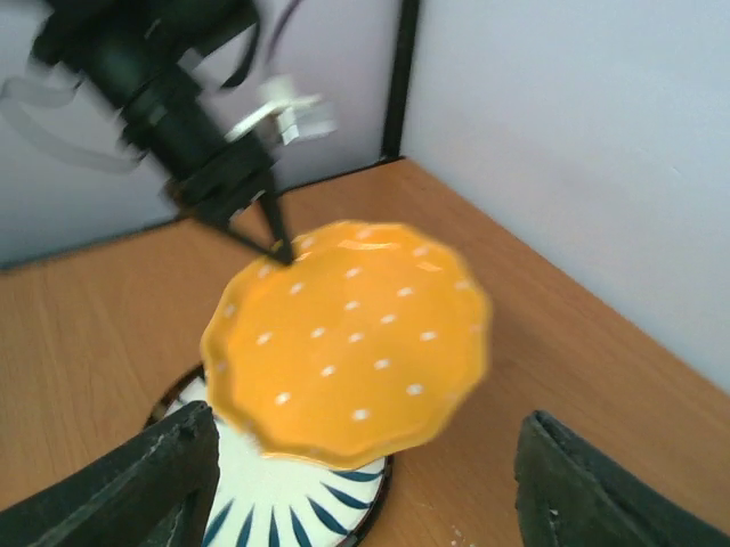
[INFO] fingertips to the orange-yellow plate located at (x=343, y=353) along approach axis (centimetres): 17.2
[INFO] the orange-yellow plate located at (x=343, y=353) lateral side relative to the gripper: left
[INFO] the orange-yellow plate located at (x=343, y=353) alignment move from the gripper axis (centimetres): left 1.8, down 11.7
